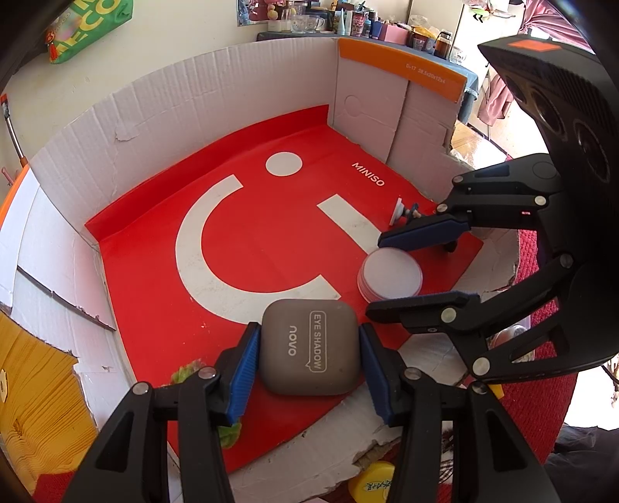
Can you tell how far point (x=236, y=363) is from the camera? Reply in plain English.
8.4cm.

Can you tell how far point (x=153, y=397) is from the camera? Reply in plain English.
6.1cm.

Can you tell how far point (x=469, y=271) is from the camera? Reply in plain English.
14.1cm.

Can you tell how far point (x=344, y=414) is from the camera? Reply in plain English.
9.8cm.

